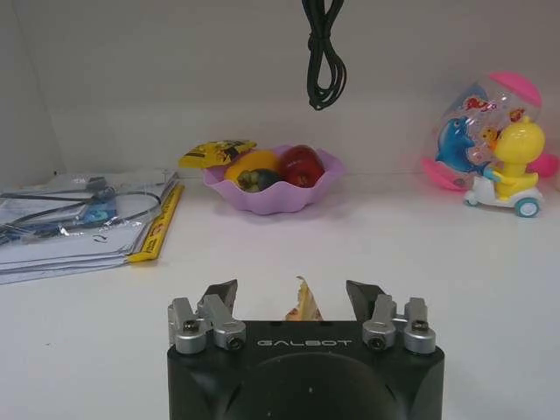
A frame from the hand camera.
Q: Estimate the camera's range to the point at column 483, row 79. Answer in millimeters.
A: ~500 mm
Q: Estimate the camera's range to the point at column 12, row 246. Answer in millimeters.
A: ~410 mm
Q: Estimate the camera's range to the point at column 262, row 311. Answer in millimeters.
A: ~307 mm
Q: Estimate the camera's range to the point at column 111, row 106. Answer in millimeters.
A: ~625 mm
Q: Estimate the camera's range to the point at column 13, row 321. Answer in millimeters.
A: ~308 mm
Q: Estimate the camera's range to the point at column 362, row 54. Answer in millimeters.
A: ~556 mm
